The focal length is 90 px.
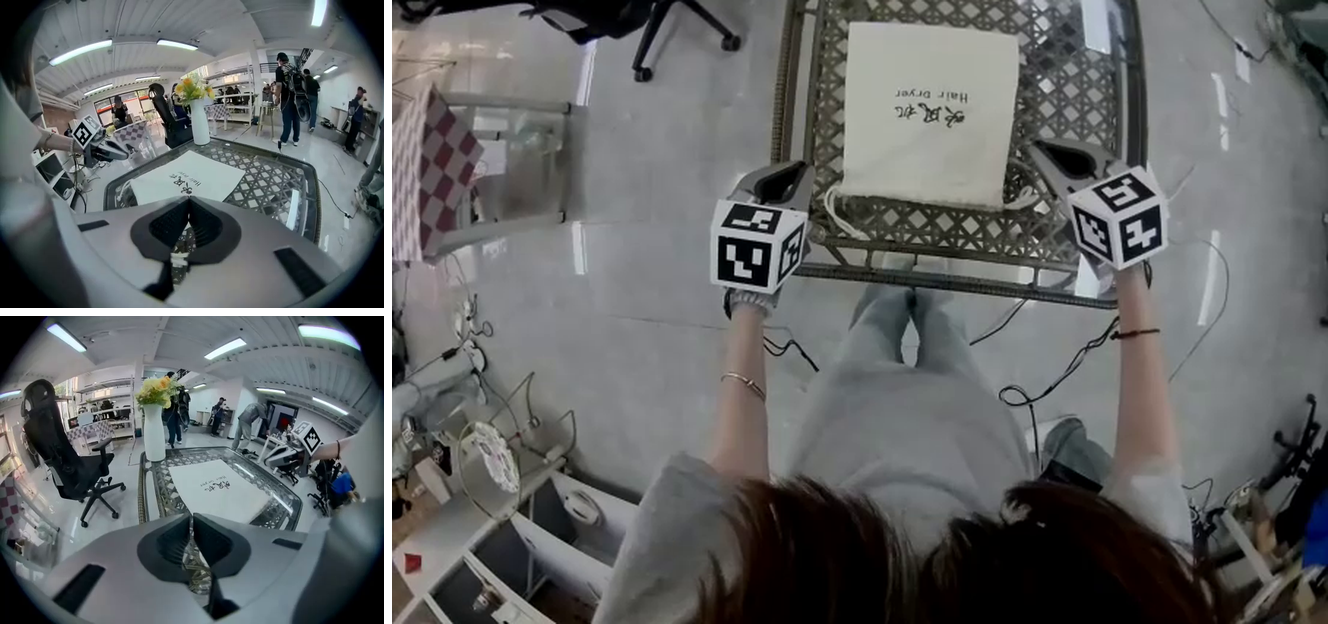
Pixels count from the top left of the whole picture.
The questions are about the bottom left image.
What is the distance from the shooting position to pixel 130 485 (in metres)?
1.057

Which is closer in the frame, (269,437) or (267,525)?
(267,525)

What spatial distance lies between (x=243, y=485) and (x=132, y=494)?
1.118m

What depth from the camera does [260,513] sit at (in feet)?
0.737

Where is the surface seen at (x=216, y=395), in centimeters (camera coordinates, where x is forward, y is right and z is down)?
(368.9, 131.6, -367.4)

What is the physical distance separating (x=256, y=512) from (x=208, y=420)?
16.238 feet

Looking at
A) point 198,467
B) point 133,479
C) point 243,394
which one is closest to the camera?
point 198,467

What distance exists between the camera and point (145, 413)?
0.924 feet

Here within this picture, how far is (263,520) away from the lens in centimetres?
20.7

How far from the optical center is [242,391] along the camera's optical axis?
9.010ft

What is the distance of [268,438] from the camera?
5.559 ft

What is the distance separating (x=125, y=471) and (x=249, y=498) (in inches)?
64.53

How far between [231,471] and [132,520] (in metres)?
0.926

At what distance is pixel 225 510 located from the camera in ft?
0.738

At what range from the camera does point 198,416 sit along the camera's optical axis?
15.736 feet

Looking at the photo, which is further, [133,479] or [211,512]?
[133,479]

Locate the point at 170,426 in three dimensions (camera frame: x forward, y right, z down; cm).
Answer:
(201.4, -47.4, -102.3)
